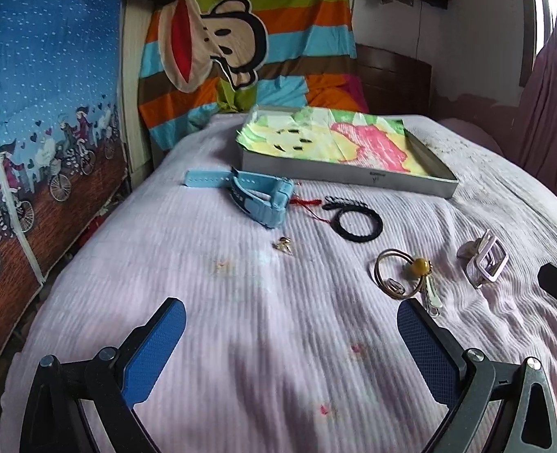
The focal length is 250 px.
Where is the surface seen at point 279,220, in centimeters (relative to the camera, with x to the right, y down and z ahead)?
(0.1, -0.5, 23.7)

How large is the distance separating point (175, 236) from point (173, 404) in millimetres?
131

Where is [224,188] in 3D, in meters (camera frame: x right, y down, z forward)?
(-0.059, -0.041, 0.266)

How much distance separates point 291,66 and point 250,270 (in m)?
1.409

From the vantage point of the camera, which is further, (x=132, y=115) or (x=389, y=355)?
(x=132, y=115)

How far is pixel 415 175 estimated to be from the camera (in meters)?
0.314

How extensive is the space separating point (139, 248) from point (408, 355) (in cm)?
21.0

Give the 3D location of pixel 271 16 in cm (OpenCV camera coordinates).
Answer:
(-6.1, -129.0, 114.4)

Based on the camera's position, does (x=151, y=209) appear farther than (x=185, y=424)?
Yes

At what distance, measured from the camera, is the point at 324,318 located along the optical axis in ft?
0.528

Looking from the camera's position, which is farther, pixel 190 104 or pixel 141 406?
pixel 190 104

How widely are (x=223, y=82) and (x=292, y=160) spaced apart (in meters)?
1.120

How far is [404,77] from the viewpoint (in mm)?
1403

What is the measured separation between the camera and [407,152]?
455mm

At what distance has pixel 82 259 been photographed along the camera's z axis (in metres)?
0.161

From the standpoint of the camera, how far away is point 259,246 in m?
0.210

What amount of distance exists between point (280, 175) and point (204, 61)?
1.178 meters

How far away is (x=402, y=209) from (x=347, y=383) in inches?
8.84

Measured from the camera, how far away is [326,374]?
127 mm

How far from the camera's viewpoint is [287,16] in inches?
45.13

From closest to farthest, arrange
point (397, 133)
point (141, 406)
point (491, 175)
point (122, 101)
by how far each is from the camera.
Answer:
1. point (141, 406)
2. point (491, 175)
3. point (397, 133)
4. point (122, 101)

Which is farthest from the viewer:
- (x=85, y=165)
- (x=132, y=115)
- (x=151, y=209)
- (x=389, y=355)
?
(x=132, y=115)

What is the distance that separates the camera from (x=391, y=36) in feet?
4.157
